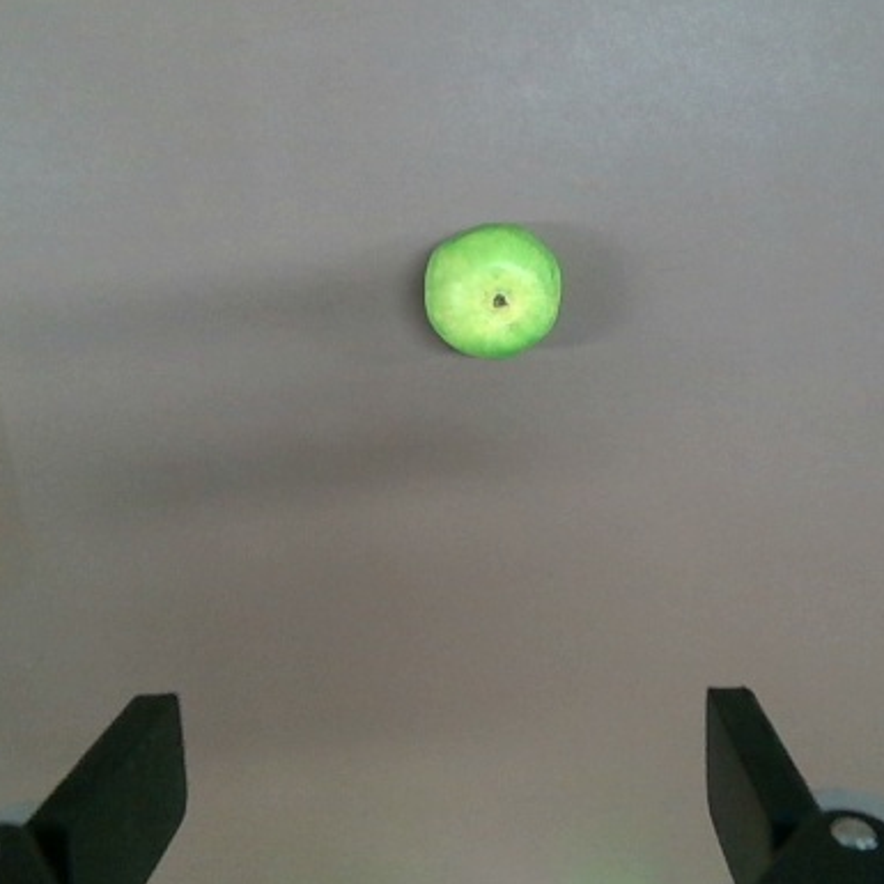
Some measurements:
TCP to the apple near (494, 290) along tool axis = 32.8 centimeters
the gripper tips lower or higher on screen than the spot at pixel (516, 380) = lower
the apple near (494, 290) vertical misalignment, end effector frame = up 7.2 centimeters
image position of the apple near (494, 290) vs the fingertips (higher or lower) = higher
